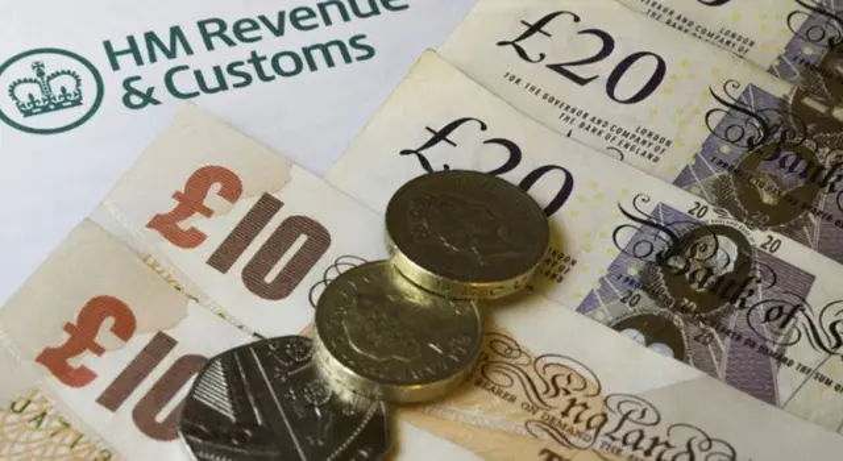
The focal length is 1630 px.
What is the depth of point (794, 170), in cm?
24.5
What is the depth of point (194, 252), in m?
0.225
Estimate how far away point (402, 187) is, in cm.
23.0
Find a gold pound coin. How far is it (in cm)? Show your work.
Position in the image: (394, 336)
Edges: (315, 315), (476, 358)
Size in the image = sqrt((476 - 315)^2 + (358 - 315)^2) = 167 px
True size ≈ 2.2 cm
Distance = focal length * true size / size in the image = 1630 * 2.2 / 167 = 21.5 cm
